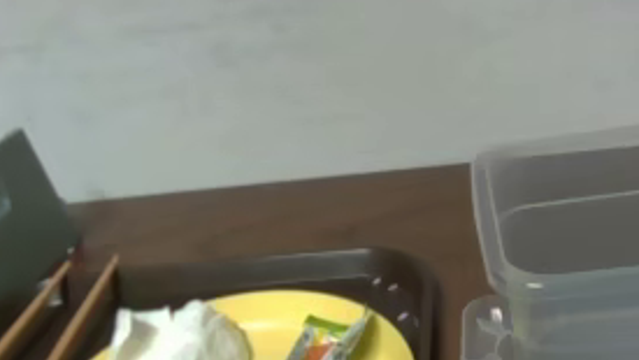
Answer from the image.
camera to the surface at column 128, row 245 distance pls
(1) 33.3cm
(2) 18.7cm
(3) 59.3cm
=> (3) 59.3cm
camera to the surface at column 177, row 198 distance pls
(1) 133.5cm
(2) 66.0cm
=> (2) 66.0cm
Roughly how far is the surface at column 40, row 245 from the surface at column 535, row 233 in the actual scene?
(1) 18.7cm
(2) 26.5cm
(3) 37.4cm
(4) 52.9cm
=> (3) 37.4cm
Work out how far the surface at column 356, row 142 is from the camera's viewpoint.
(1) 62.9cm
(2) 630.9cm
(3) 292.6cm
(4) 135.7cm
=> (1) 62.9cm
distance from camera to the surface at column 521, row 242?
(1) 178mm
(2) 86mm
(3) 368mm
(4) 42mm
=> (3) 368mm
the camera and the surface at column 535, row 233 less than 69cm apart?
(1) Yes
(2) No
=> (1) Yes
